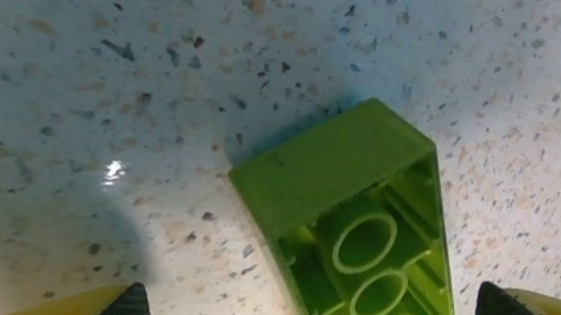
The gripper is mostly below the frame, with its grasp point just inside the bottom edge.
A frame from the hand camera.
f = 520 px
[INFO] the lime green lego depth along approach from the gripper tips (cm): 0.6
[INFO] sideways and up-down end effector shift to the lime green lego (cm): right 0.7, then up 1.1
